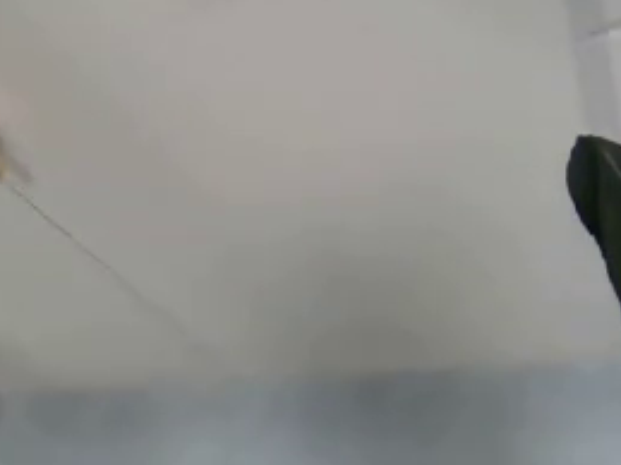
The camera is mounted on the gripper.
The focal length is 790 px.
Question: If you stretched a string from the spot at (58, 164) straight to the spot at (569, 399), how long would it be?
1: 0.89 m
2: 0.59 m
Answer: 2

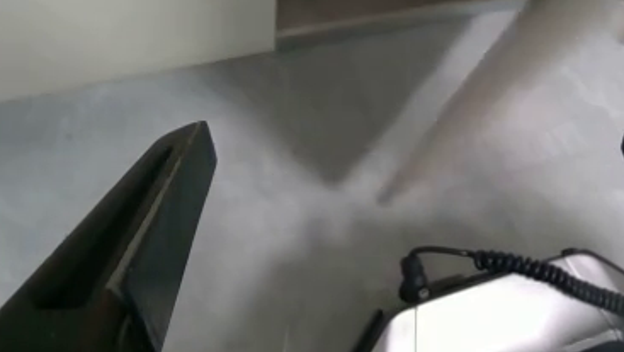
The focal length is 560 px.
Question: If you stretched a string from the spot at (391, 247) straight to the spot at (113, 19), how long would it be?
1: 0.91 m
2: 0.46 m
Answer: 2

